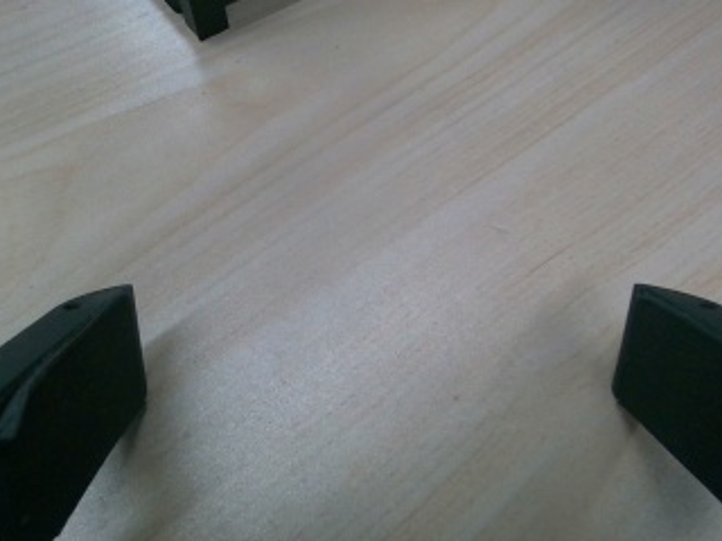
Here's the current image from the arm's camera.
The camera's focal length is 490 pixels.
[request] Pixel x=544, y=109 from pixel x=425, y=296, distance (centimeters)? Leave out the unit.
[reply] 6.7
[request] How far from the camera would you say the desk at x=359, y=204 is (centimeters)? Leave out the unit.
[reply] 11.9
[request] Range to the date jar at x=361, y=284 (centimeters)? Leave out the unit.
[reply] no date jar in this image
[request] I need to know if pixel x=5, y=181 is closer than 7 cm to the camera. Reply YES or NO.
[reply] NO
